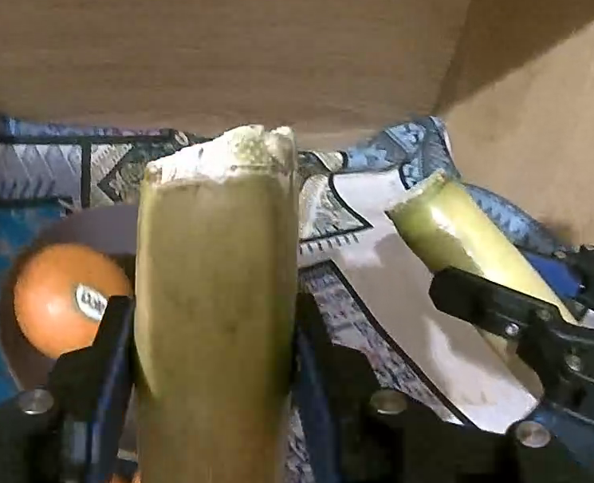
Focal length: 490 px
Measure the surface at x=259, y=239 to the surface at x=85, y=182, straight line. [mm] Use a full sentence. The segment joining the surface at x=259, y=239 and the surface at x=85, y=182 has a length of 288mm.
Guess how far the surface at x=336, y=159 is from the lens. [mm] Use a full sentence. The camera is separated from the surface at x=336, y=159 by 442mm.
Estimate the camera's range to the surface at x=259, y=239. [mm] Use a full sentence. Seen from the camera, the surface at x=259, y=239 lies at a depth of 92mm.
